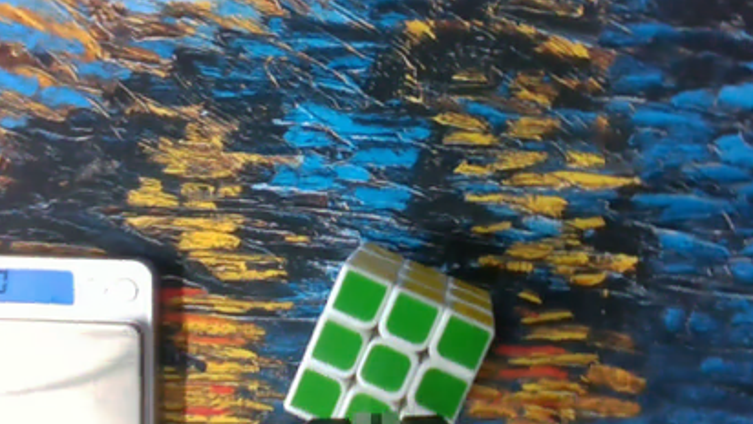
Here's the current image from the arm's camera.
how far is the scale located at (26, 328) from the block located at (318, 390) in real life -> Looks like 13.1 centimeters.
Planning a pinch grasp on the block located at (318, 390): how wide is it? -> About 1.7 centimeters, judging by the image.
quick check: the block located at (318, 390) or the scale located at (26, 328) closer to cam? -> The closer one is the block.
